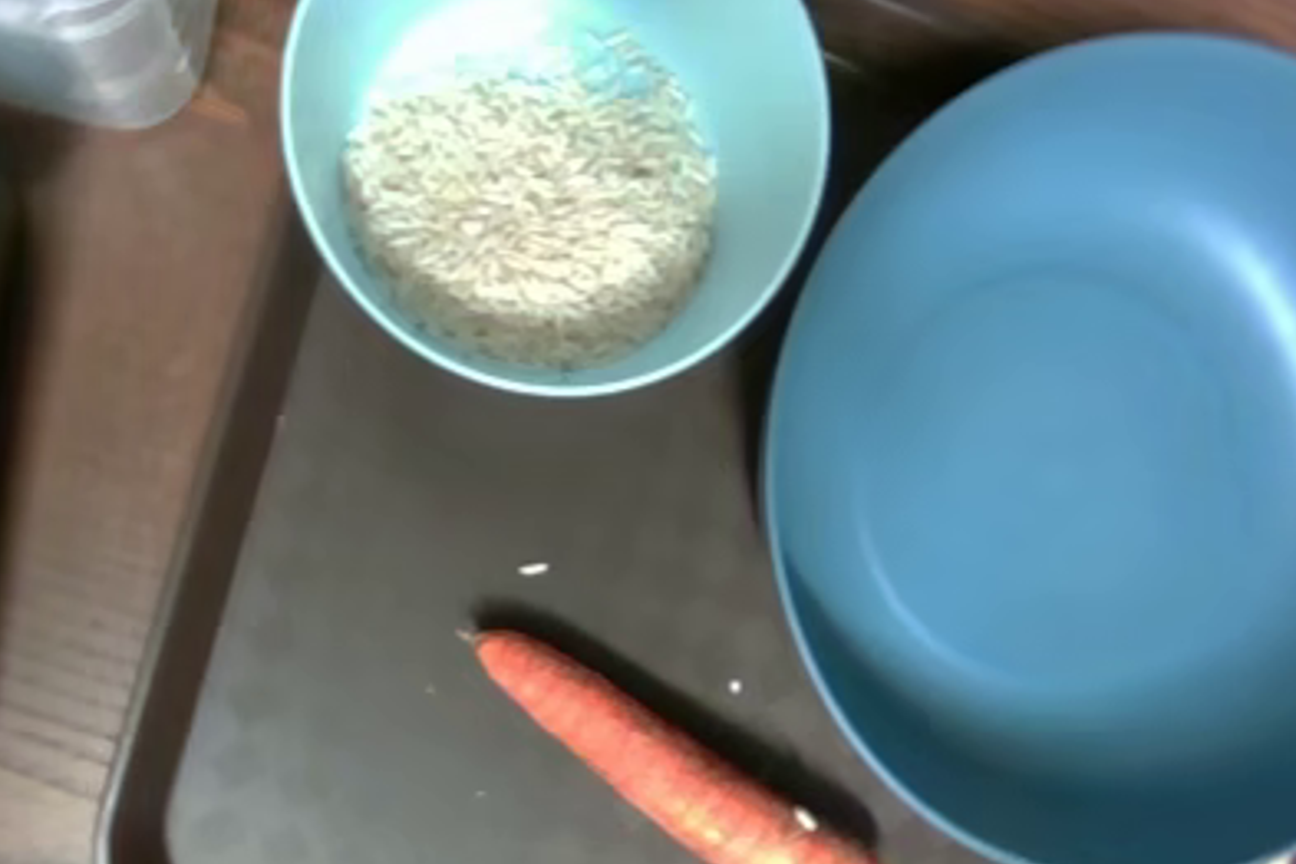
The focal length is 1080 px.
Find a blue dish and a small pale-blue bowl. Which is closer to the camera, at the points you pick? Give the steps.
Blue dish: at (1155, 427), depth ≈ 29.8 cm
Small pale-blue bowl: at (746, 64), depth ≈ 24.9 cm
Depths: 24.9 < 29.8
Closer to the camera: small pale-blue bowl
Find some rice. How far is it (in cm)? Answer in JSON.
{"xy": [525, 169], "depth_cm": 26.1}
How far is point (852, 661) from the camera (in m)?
0.278
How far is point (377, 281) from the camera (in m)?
0.245
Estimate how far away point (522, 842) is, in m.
0.288
